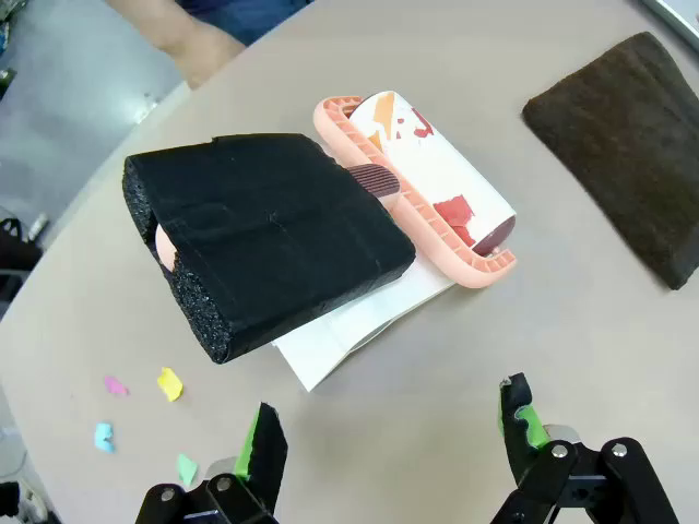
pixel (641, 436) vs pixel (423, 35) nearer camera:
Pixel (641, 436).
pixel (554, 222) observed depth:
231 mm.
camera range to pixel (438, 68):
264 mm.
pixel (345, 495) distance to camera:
224 mm.
